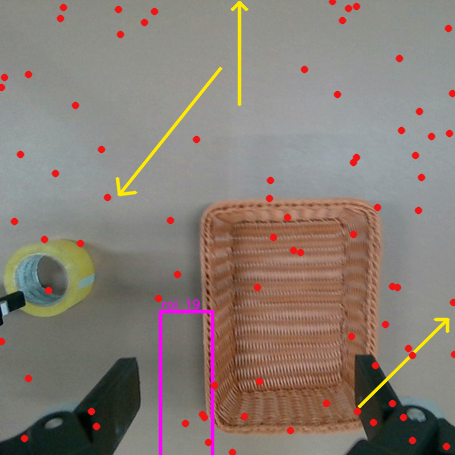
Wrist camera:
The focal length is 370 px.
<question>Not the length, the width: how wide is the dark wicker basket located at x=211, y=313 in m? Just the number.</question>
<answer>0.243</answer>
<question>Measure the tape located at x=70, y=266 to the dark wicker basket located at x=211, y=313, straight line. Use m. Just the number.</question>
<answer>0.213</answer>
